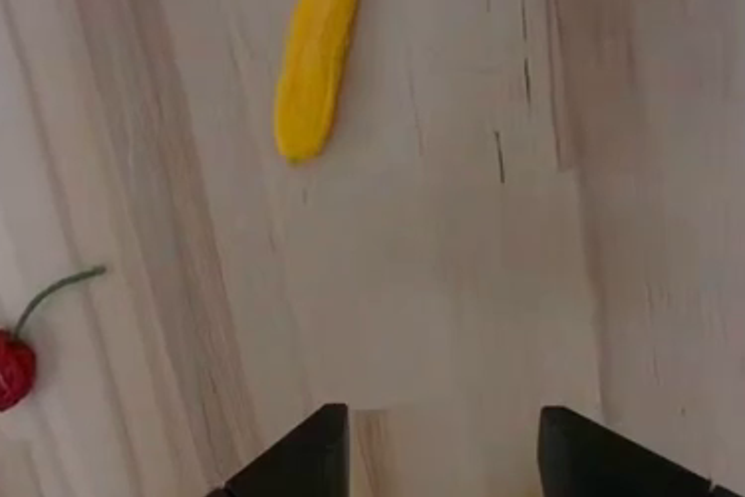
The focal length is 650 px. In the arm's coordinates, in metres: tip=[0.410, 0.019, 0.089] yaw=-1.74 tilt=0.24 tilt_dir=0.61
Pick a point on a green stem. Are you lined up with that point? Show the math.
Green stem: pixel (96, 271)
Going straight down, the gripper lands at: (472, 334)
Offset right in the image: about -0.126 m
Offset up in the image: about 0.019 m
Image right, in the arm's axes = (cos(yaw), sin(yaw)) = (cos(-1.74), sin(-1.74)) = (-0.168, -0.986)
Image up, in the arm's axes = (-sin(yaw), cos(yaw)) = (0.986, -0.168)
Move = offset right * image right + offset up * image up = -0.126 * (-0.168, -0.986) + 0.019 * (0.986, -0.168) = (0.040, 0.121) m
Goal = tip + move = (0.410, 0.019) + (0.040, 0.121) = (0.450, 0.140) m
Length of the move = sqrt(0.040^2 + 0.121^2) = 0.127 m
Lined up (within 0.02 m)? 0.127 >= 0.02, so no
